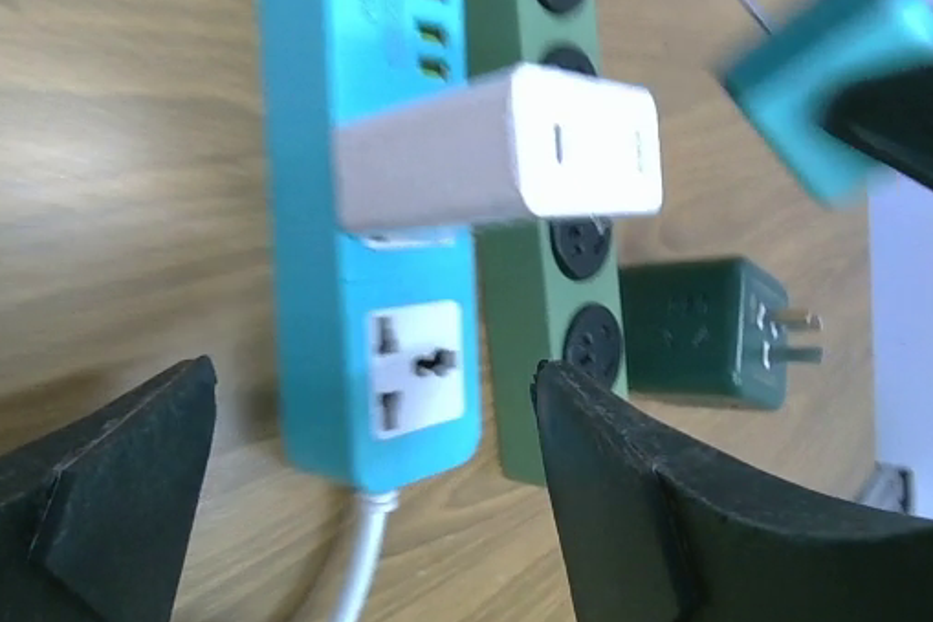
With view-space z negative in front of the camera, would the small teal adapter @ (867, 26) or the plug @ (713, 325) have a z of greater magnitude? Answer the small teal adapter @ (867, 26) or the plug.
Answer: the plug
If the camera focused exactly on the plug, would the white adapter @ (541, 142) be blurred because it lies behind the focus or in front of the focus?
Answer: in front of the focus
After swapping the positions of the plug and the white adapter @ (541, 142) in an editor, which side of the white adapter @ (541, 142) is the plug on, left or right?
Answer: left
If a divider were set up midway between the small teal adapter @ (867, 26) and the white adapter @ (541, 142), which compartment would the white adapter @ (541, 142) end up in, from the camera's view: left or right?
Answer: left
Suppose you tipped the photo onto its side so its top edge faced right. Which of the small teal adapter @ (867, 26) or the plug would sit nearer the right edge?
Answer: the small teal adapter
To fix the centring error on the plug, should the camera be rotated left or right?
Answer: right
